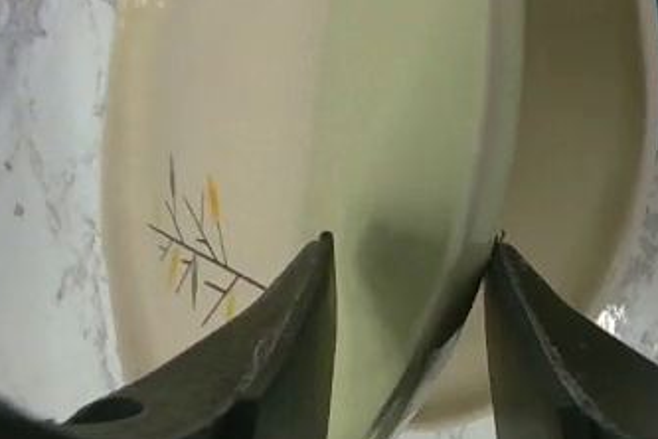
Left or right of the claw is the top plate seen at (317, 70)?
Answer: Left
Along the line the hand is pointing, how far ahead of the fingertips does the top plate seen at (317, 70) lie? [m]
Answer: 0.053 m
